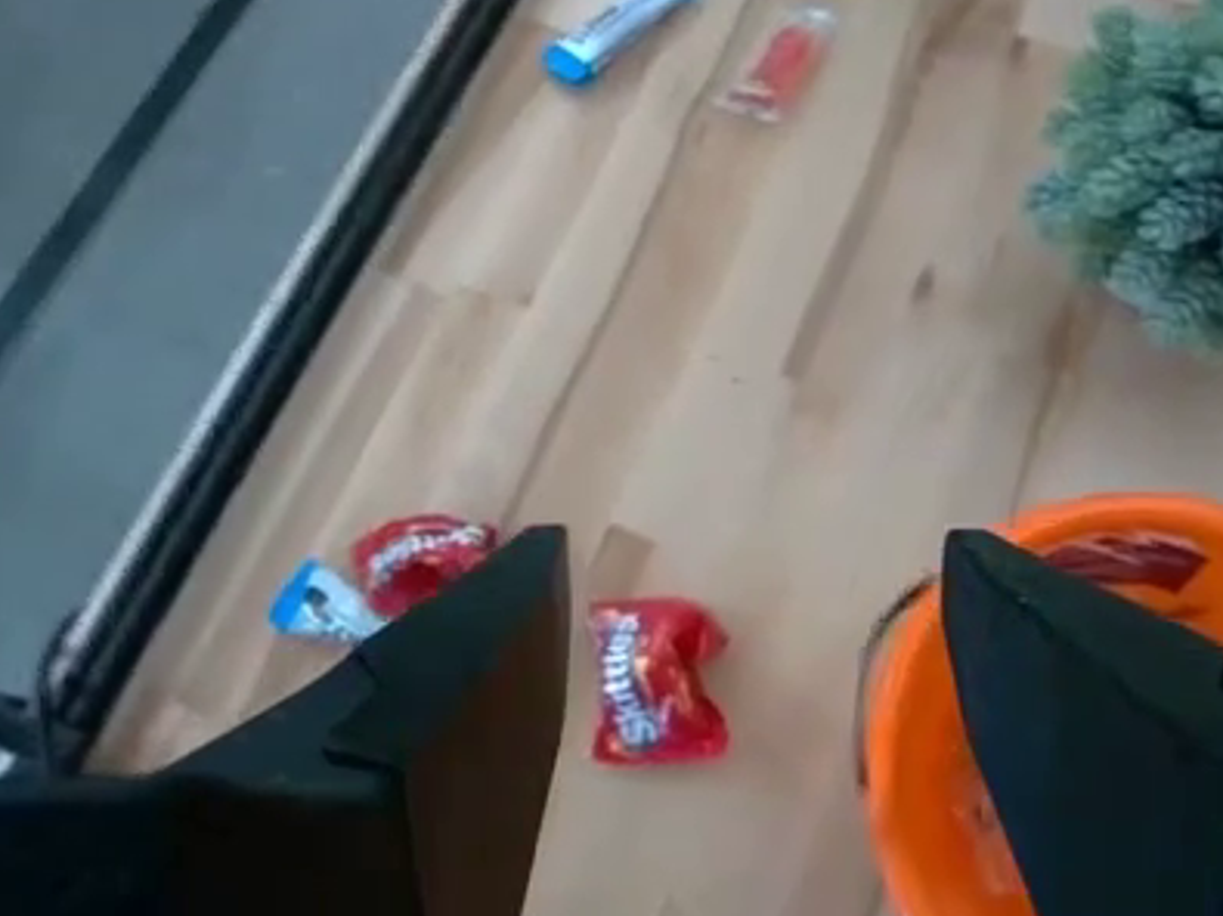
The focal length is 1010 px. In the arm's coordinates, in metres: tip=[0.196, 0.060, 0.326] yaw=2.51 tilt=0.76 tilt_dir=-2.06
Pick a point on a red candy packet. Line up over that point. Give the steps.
Red candy packet: at (654, 635)
Where the gripper would land: (807, 756)
Offset right in the image ≈ -0.060 m
Offset up in the image ≈ 0.047 m
Image right, in the arm's axes = (cos(yaw), sin(yaw)) = (cos(2.51), sin(2.51)) = (-0.807, 0.590)
Image up, in the arm's axes = (-sin(yaw), cos(yaw)) = (-0.590, -0.807)
Move = offset right * image right + offset up * image up = -0.060 * (-0.807, 0.590) + 0.047 * (-0.590, -0.807) = (0.021, -0.073) m
New position = tip + move = (0.196, 0.060) + (0.021, -0.073) = (0.217, -0.013) m
Distance to move = sqrt(0.021^2 + (-0.073)^2) = 0.076 m
Already lined up (within 0.02 m)? 0.076 >= 0.02, so no
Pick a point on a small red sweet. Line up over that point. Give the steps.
Small red sweet: at (416, 555)
Where the gripper would land: (807, 756)
Offset right in the image ≈ -0.164 m
Offset up in the image ≈ 0.082 m
Image right, in the arm's axes = (cos(yaw), sin(yaw)) = (cos(2.51), sin(2.51)) = (-0.807, 0.590)
Image up, in the arm's axes = (-sin(yaw), cos(yaw)) = (-0.590, -0.807)
Move = offset right * image right + offset up * image up = -0.164 * (-0.807, 0.590) + 0.082 * (-0.590, -0.807) = (0.084, -0.163) m
New position = tip + move = (0.196, 0.060) + (0.084, -0.163) = (0.280, -0.103) m
Distance to move = sqrt(0.084^2 + (-0.163)^2) = 0.183 m
Already lined up (within 0.02 m)? 0.183 >= 0.02, so no
